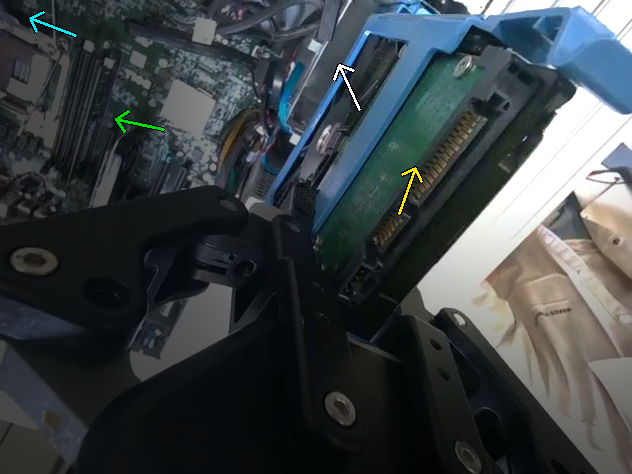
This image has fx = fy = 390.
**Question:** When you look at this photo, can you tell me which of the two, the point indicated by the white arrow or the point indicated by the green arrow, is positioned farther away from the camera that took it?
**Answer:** The point indicated by the green arrow

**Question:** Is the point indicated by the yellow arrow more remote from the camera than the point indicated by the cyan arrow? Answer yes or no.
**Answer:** No

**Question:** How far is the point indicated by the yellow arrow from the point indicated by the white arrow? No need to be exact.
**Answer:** ~199mm

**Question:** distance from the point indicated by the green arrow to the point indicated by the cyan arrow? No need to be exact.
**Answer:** ~109mm

